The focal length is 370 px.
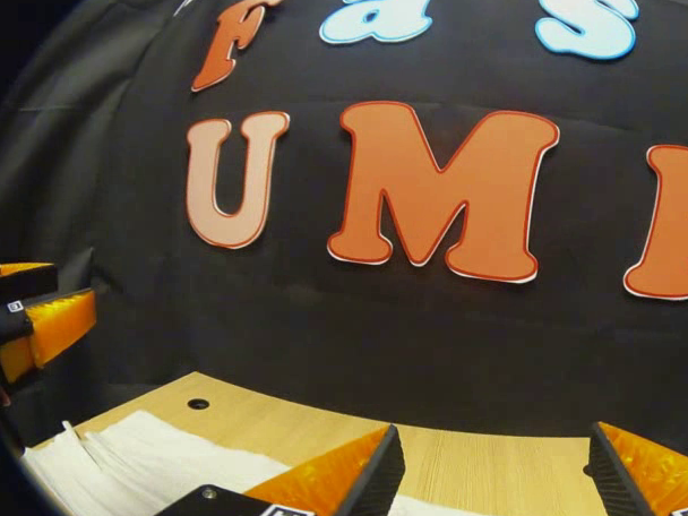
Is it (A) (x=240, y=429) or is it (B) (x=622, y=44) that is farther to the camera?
(A) (x=240, y=429)

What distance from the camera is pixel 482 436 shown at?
1.981ft

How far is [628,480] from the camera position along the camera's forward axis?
64 millimetres

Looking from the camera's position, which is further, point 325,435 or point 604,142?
point 325,435

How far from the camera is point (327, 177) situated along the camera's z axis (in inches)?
23.46

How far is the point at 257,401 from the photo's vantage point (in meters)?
0.78

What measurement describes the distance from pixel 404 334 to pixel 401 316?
3.8 centimetres

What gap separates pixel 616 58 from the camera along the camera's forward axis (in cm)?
37.5

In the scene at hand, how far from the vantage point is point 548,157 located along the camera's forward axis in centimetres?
45.2

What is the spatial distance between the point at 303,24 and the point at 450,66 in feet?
1.13

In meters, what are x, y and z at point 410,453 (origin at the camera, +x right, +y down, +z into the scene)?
(0.088, 0.399, 0.567)

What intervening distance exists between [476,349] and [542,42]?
0.60 meters

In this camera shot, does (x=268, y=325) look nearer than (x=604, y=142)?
No

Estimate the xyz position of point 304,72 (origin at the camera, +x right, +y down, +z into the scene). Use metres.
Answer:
(-0.107, -0.375, 0.594)

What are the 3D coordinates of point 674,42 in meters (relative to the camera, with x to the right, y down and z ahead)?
(0.492, -0.455, 0.316)

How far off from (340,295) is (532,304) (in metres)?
0.33

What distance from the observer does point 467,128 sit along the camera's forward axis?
0.49m

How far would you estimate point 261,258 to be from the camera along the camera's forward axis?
0.68 metres

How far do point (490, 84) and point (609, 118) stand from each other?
0.643 ft

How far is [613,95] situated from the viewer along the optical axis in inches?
15.42

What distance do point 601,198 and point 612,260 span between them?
116mm
